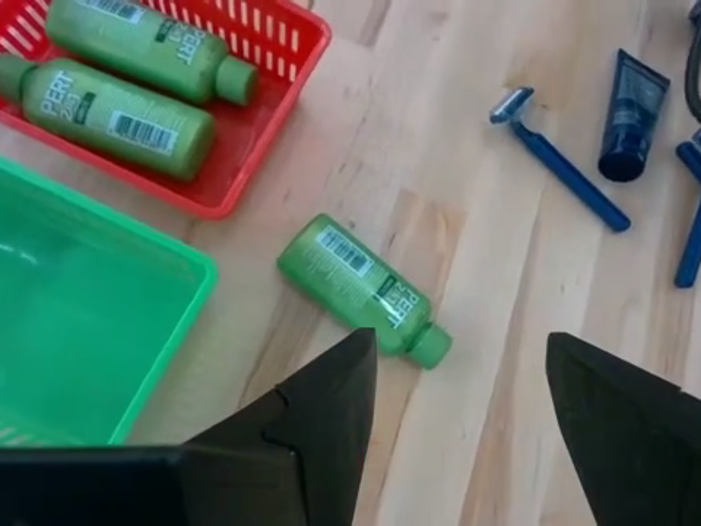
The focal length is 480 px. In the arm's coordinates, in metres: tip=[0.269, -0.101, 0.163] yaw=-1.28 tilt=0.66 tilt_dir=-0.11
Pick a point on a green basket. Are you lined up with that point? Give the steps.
Green basket: pixel (81, 291)
Where the gripper would land, going straight down: (358, 372)
Gap right in the picture: about -0.137 m
Gap up in the picture: about 0.038 m
Picture right, in the arm's axes = (cos(yaw), sin(yaw)) = (cos(-1.28), sin(-1.28)) = (0.287, -0.958)
Picture up, in the arm's axes = (-sin(yaw), cos(yaw)) = (0.958, 0.287)
Move = gap right * picture right + gap up * picture up = -0.137 * (0.287, -0.958) + 0.038 * (0.958, 0.287) = (-0.003, 0.142) m
Target = tip + move = (0.269, -0.101) + (-0.003, 0.142) = (0.266, 0.041) m
Length of the move = sqrt((-0.003)^2 + 0.142^2) = 0.142 m
Lined up (within 0.02 m)? 0.142 >= 0.02, so no
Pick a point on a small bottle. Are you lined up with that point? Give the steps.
Small bottle: pixel (121, 35)
Where the gripper would land, going straight down: (358, 372)
Gap right in the picture: about -0.127 m
Gap up in the picture: about 0.158 m
Picture right, in the arm's axes = (cos(yaw), sin(yaw)) = (cos(-1.28), sin(-1.28)) = (0.287, -0.958)
Picture up, in the arm's axes = (-sin(yaw), cos(yaw)) = (0.958, 0.287)
Move = gap right * picture right + gap up * picture up = -0.127 * (0.287, -0.958) + 0.158 * (0.958, 0.287) = (0.115, 0.167) m
Target = tip + move = (0.269, -0.101) + (0.115, 0.167) = (0.384, 0.066) m
Length of the move = sqrt(0.115^2 + 0.167^2) = 0.203 m
Lined up (within 0.02 m)? 0.203 >= 0.02, so no
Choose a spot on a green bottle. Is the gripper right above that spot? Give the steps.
Green bottle: pixel (330, 265)
Where the gripper would land, going straight down: (358, 372)
Gap right in the picture: about -0.019 m
Gap up in the picture: about 0.052 m
Picture right, in the arm's axes = (cos(yaw), sin(yaw)) = (cos(-1.28), sin(-1.28)) = (0.287, -0.958)
Picture up, in the arm's axes = (-sin(yaw), cos(yaw)) = (0.958, 0.287)
Move = gap right * picture right + gap up * picture up = -0.019 * (0.287, -0.958) + 0.052 * (0.958, 0.287) = (0.044, 0.033) m
Target = tip + move = (0.269, -0.101) + (0.044, 0.033) = (0.313, -0.068) m
Length of the move = sqrt(0.044^2 + 0.033^2) = 0.055 m
Lined up (within 0.02 m)? 0.055 >= 0.02, so no
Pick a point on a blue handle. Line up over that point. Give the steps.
Blue handle: pixel (535, 140)
Where the gripper would land, going straight down: (358, 372)
Gap right in the picture: about 0.105 m
Gap up in the picture: about 0.144 m
Picture right, in the arm's axes = (cos(yaw), sin(yaw)) = (cos(-1.28), sin(-1.28)) = (0.287, -0.958)
Picture up, in the arm's axes = (-sin(yaw), cos(yaw)) = (0.958, 0.287)
Move = gap right * picture right + gap up * picture up = 0.105 * (0.287, -0.958) + 0.144 * (0.958, 0.287) = (0.168, -0.059) m
Target = tip + move = (0.269, -0.101) + (0.168, -0.059) = (0.437, -0.160) m
Length of the move = sqrt(0.168^2 + (-0.059)^2) = 0.178 m
Already lined up (within 0.02 m)? 0.178 >= 0.02, so no
